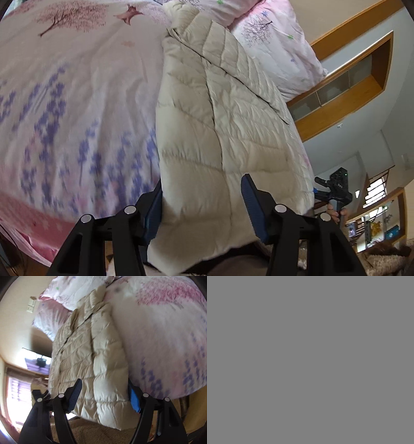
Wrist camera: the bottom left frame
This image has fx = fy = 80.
Estimate the distance between the camera and the hem near (109, 423). Use cm. Round it. Just the number.
=> 9
Find the depth of the jacket near (90, 353). Use cm. Round it. Just the number.
=> 17
Check whether the spot at pixel (83, 318) lies at a greater depth than the spot at pixel (88, 409). Reply YES or NO.
=> YES.
